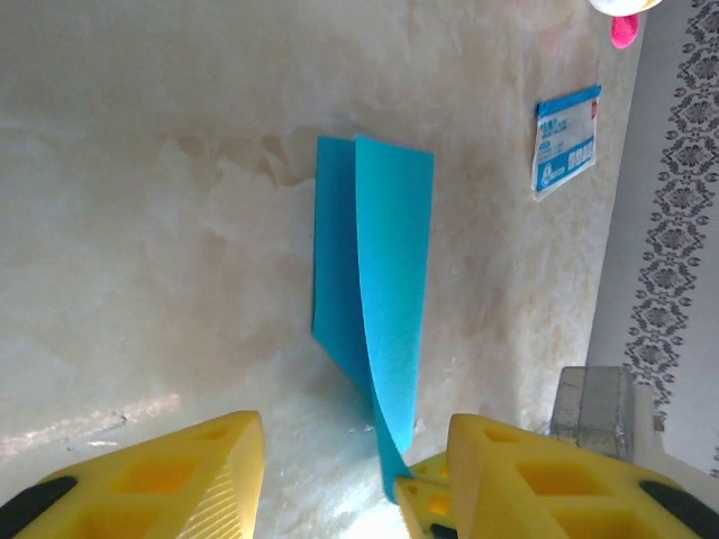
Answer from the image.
What's the distance to the bench near [158, 246] from the camera position, in centimeters? Tell me briefly. The bench near [158, 246] lies at roughly 15.6 cm from the camera.
quick q: the folded teal paper near [387, 259] under 10 cm from the cam? (Y/N) N
Report the depth value at point [163, 92]. Report lengths in centimeters. Tell me briefly. The distance from the camera to point [163, 92] is 14.8 cm.
